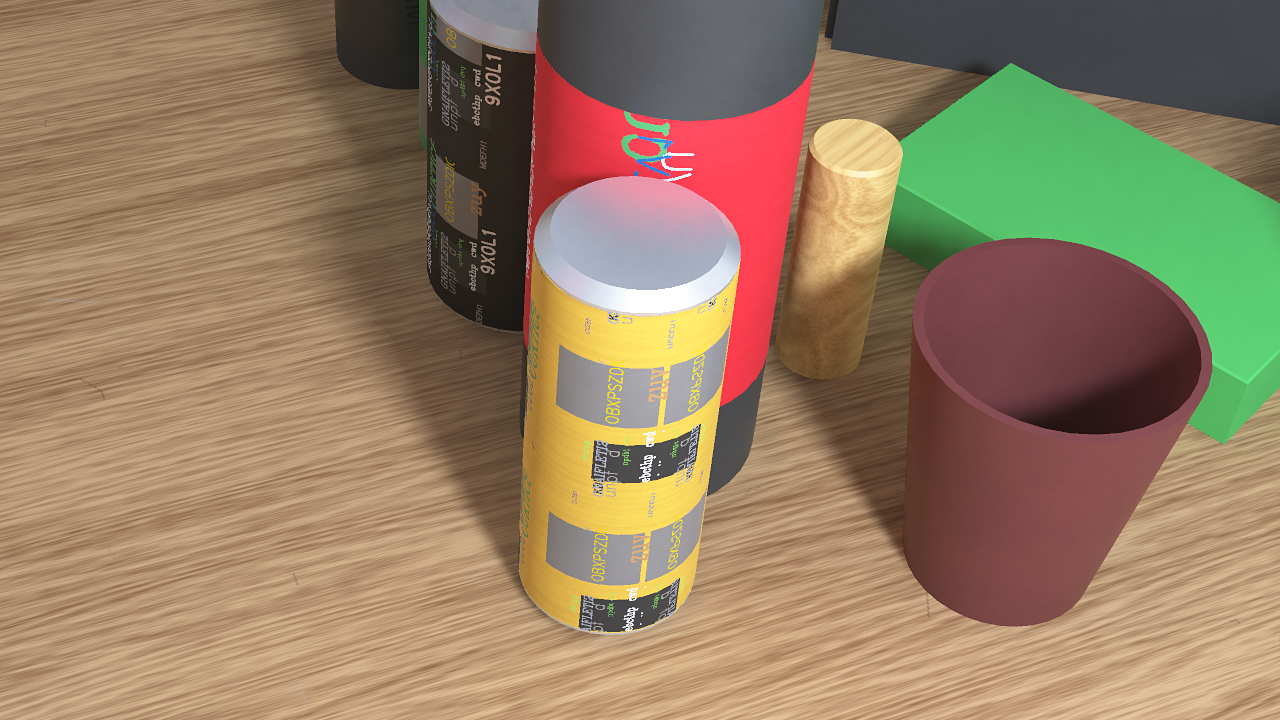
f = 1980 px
Operator: Give me the range from the camera to the can @ (x=622, y=399).
Robot: I'd estimate 50.8 cm.
Operator: What's the length of the vector from the cup @ (x=1047, y=365) to the point at (x=673, y=247)?
Robot: Approximately 15.7 cm.
Operator: 140 cm — is the cylinder @ (x=837, y=247) closer than that to the camera? True or false?
Robot: true
Operator: Say the depth of the box @ (x=1109, y=202).
Robot: About 69.8 cm from the camera.
Operator: Find the distance between the point at (x=940, y=287) and the camera.
Robot: That's 56.8 cm.
